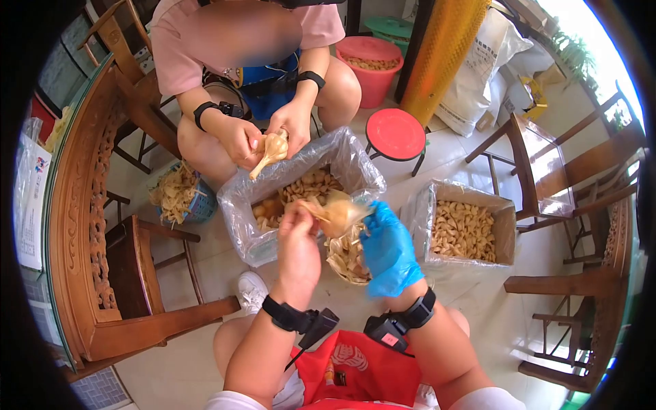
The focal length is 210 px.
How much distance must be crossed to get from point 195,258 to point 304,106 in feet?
2.589

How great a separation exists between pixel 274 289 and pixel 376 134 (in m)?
0.606

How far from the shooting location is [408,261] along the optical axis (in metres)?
0.250

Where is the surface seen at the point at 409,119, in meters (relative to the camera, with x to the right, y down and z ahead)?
(0.287, -0.314, 0.704)

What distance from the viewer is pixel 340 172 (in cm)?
67.5

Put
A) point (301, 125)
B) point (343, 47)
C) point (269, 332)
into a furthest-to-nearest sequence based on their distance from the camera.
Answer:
point (343, 47) → point (301, 125) → point (269, 332)

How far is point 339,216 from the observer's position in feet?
1.029

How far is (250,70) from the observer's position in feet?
1.408

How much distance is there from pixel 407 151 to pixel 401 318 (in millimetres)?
584

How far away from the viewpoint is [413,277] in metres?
0.239

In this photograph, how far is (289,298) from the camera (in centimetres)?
25.5

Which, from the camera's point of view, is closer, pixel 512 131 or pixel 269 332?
pixel 269 332

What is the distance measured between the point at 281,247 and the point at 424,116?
2.694 feet

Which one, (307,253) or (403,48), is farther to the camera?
(403,48)

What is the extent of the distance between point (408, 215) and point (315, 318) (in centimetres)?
51.8

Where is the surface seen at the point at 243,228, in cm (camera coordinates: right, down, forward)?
(-25.1, 7.1, 54.9)

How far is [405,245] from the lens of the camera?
0.264 metres

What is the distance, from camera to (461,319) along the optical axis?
0.308 m

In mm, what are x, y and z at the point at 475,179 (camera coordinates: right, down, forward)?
(742, -123, 901)

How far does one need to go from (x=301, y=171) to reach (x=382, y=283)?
456mm

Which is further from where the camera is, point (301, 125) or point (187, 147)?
point (187, 147)

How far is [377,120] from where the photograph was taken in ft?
2.339

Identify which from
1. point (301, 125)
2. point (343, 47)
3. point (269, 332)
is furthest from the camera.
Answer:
point (343, 47)
